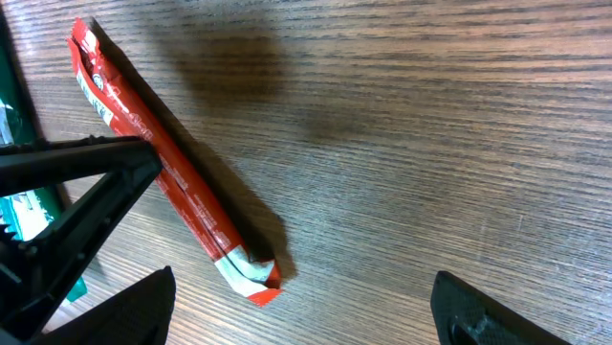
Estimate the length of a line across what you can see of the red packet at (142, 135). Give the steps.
Physical size: about 15.1 cm
Edges: (68, 42), (272, 298)
Size in pixels = sqrt((272 - 68)^2 + (298 - 42)^2) = 327 px
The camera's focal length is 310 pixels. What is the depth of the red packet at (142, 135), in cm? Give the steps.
Depth = focal length * physical size / size in pixels = 310 * 15.1 / 327 = 14.3 cm
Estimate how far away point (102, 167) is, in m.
0.116
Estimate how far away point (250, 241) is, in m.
0.151
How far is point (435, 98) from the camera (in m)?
0.089
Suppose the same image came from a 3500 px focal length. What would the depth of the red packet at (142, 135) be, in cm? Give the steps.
Depth = focal length * physical size / size in pixels = 3500 * 15.1 / 327 = 161.6 cm
